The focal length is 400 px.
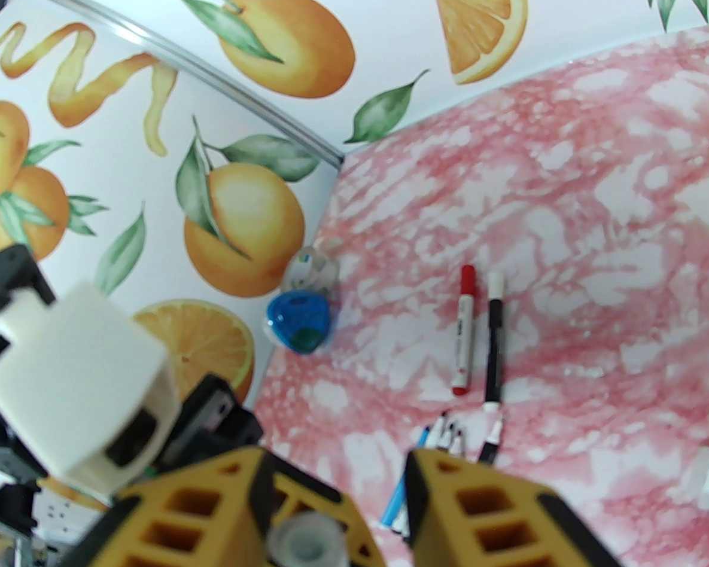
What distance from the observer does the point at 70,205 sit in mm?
569

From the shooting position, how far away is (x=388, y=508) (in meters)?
0.36

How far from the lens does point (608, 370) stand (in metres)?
0.27

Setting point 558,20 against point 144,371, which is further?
point 558,20

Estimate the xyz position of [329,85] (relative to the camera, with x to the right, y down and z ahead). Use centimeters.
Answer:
(-4.4, -37.5, 69.2)

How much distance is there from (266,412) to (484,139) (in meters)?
0.55

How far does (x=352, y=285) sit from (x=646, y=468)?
48.5 centimetres

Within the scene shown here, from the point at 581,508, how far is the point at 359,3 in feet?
2.19

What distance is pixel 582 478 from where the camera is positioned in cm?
24.5

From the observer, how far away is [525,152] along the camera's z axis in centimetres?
44.3

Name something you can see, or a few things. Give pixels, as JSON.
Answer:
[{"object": "cap", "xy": [309, 554]}]

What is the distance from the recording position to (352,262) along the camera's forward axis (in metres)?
0.64

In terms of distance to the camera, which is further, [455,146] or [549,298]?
[455,146]

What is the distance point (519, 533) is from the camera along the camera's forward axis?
0.184ft

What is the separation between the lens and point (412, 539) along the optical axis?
7.8 centimetres

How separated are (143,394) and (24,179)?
0.73 meters

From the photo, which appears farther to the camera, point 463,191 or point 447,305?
point 463,191

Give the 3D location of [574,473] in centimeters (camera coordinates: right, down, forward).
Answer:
(17.8, 15.3, 25.2)
